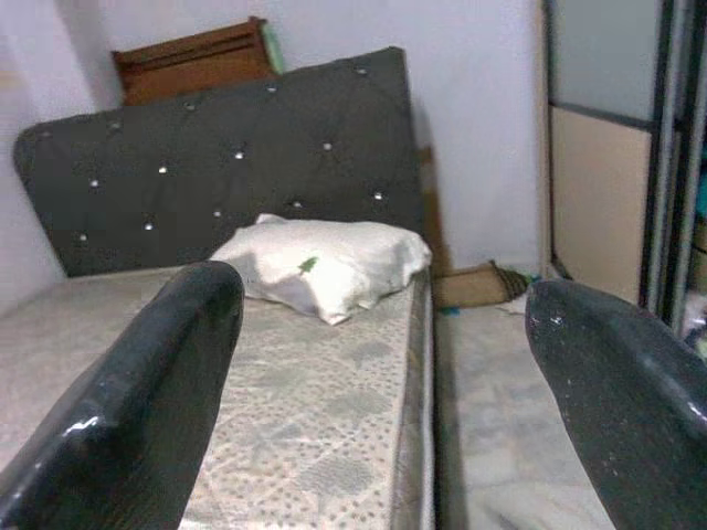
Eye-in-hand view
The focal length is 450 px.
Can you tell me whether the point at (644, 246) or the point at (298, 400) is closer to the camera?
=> the point at (298, 400)
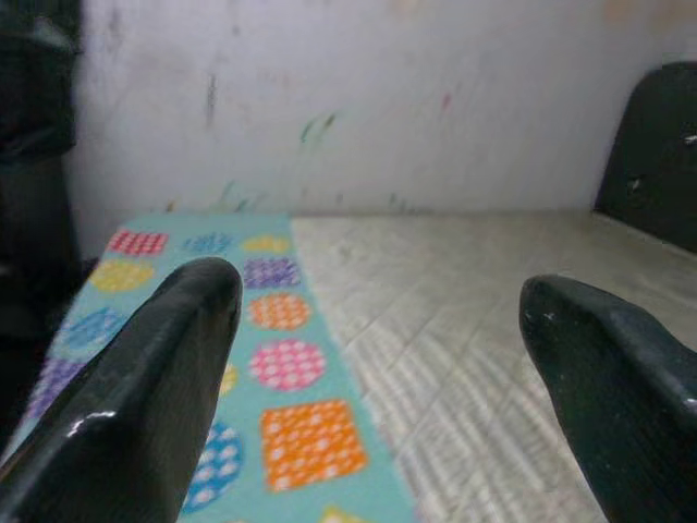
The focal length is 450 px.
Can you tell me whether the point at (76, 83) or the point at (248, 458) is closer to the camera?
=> the point at (248, 458)
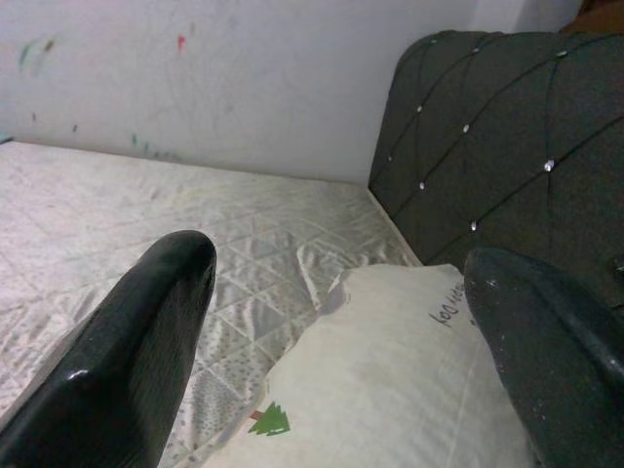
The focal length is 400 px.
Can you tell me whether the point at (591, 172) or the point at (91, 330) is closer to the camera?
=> the point at (91, 330)
